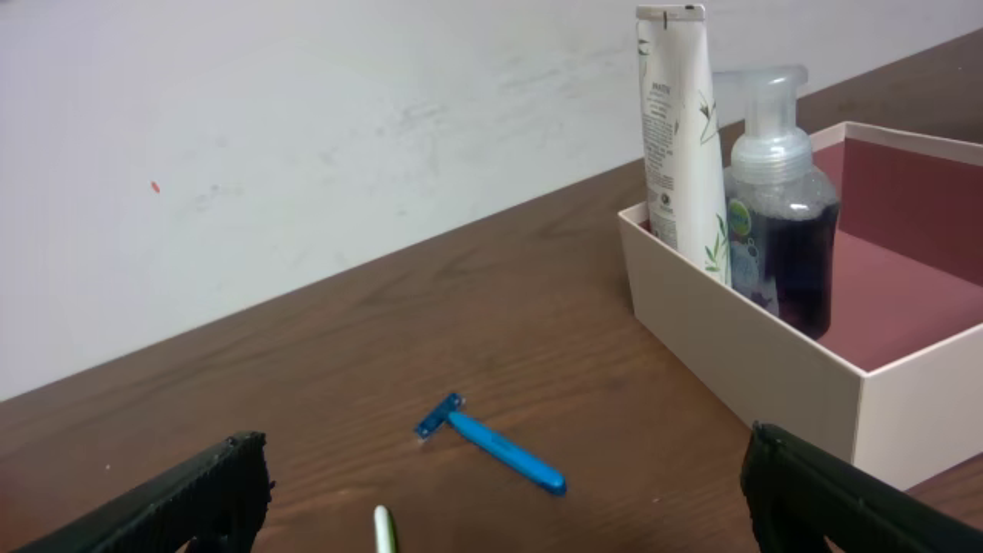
If this photo were cropped to just its right half, would most of the tube survive the crop?
Yes
After the wrist spins the camera 360 degrees about its viewing axis, where does the tube appear, right or left?
Right
